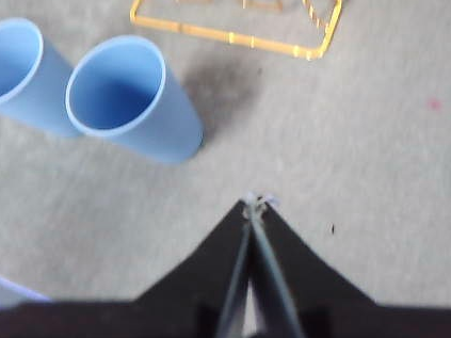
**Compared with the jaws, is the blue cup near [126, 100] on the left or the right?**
My answer: left.

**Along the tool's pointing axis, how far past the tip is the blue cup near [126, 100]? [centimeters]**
That'd be 28.8cm.

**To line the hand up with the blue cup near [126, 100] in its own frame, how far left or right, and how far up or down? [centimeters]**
It's 11.5cm left and 6.8cm down in the gripper's frame.

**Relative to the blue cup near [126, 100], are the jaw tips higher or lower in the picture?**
In the picture, the jaw tips appear lower than the blue cup near [126, 100].

